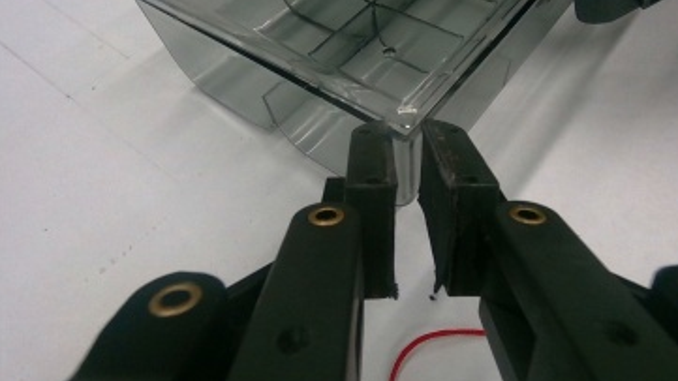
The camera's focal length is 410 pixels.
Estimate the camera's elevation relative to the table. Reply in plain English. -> It's 13.1 centimetres up.
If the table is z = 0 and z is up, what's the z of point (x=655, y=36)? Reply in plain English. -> Its height is 0.0 centimetres.
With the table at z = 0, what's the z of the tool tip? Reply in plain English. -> I'd estimate 4.0 centimetres.
